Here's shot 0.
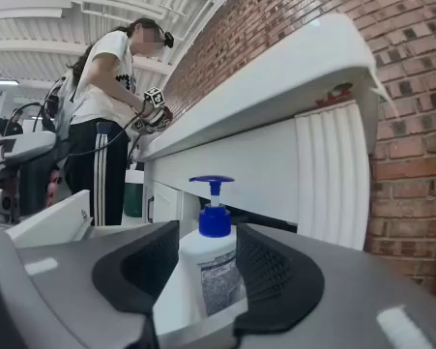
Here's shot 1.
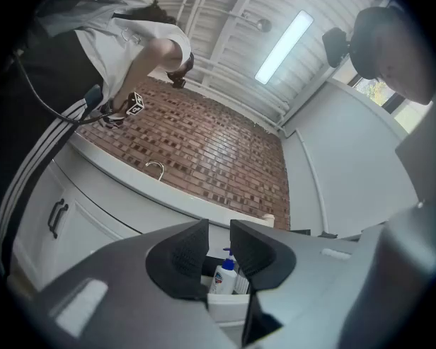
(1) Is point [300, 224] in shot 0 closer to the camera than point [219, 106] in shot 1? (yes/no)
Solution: Yes.
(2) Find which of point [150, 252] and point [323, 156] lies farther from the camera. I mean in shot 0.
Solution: Point [323, 156].
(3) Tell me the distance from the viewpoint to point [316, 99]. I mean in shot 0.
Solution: Around 3.4in.
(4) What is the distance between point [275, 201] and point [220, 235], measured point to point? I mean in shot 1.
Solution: Around 40.1in.
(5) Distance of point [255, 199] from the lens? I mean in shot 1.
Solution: Around 39.4in.
